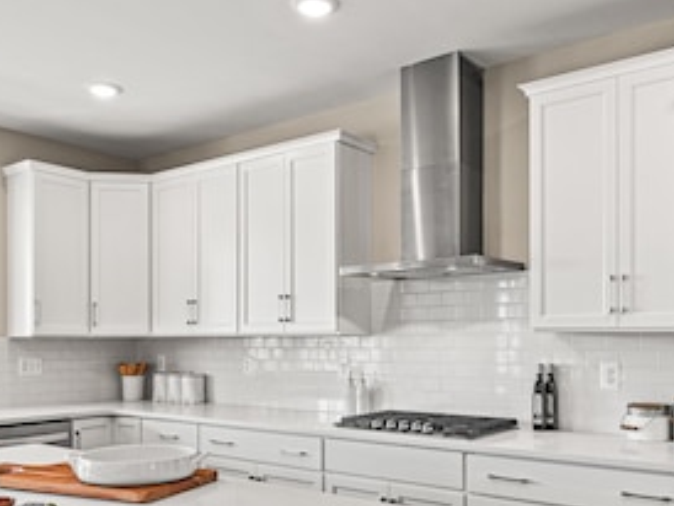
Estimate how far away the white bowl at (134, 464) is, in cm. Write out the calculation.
Edge pixels: (70, 467), (200, 461)
True size ≈ 37.0 cm
Size in pixels = √((200 − 70)² + (467 − 461)²) = 130 px
Focal length ≈ 750 px
Distance from the camera = focal length × true size / size in pixels = 750 × 37.0 / 130 = 213.5 cm
